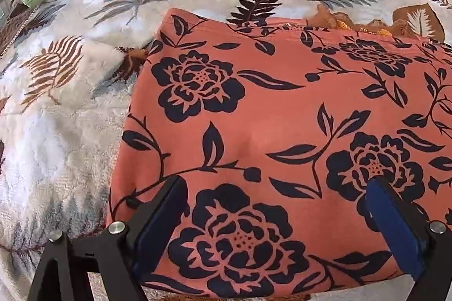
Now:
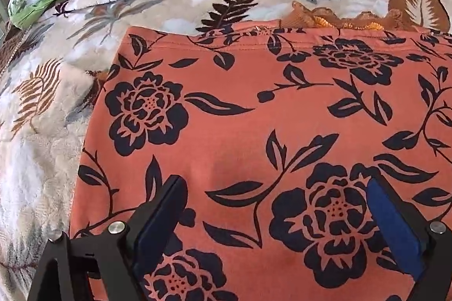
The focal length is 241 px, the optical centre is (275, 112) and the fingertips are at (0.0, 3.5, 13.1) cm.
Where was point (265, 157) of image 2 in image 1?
[316, 125]
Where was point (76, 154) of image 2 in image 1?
[109, 124]
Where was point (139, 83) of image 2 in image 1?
[185, 59]
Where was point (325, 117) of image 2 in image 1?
[360, 97]
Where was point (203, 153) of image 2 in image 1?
[262, 120]
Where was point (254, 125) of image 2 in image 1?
[306, 99]
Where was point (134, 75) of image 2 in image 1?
[178, 52]
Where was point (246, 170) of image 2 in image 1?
[302, 135]
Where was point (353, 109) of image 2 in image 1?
[379, 93]
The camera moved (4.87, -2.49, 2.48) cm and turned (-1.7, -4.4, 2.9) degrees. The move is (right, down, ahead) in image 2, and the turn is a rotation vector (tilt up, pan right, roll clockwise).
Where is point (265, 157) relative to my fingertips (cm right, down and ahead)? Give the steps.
Match in image 1: (316, 125)
Lens distortion: small
Corrected for the turn = (316, 125) rotated by (1.7, 4.4, -2.9) degrees = (336, 115)
Parallax in x = 336 - 265 = 71 px
Pixels from centre = 336 - 275 = 61 px
Depth = (focal length * move right - pixels from centre * move ahead) / parallax = (241 * 4.87 - 61 * 2.48) / 71 = (1173.67 - 151.28) / 71 = 1022.39 / 71 = 14.4 cm
Right of the camera = (x - centre x) * depth / focal length = (265 - 275) * 14.4 / 241 = -0.6 cm
Down from the camera = (y - centre y) * depth / focal length = (157 - 112) * 14.4 / 241 = 2.7 cm
From the fingertips = (right, down, depth) - fingertips = (-0.6, 2.7, 14.4) - (0.0, 3.5, 13.1) = (-0.6, -0.8, 1.3) cm
Between the fingers? maybe
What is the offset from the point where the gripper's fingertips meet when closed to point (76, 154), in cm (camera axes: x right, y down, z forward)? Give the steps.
Match in image 1: (109, 124)
Lens distortion: too large to triangulate
Depth ~ 15.9 cm
Right of the camera ~ -17.9 cm
Down from the camera ~ 3.8 cm
From the fingertips = (right, down, depth) - fingertips = (-17.9, 3.8, 15.9) - (0.0, 3.5, 13.1) = (-17.9, 0.3, 2.8) cm
Between the fingers? no
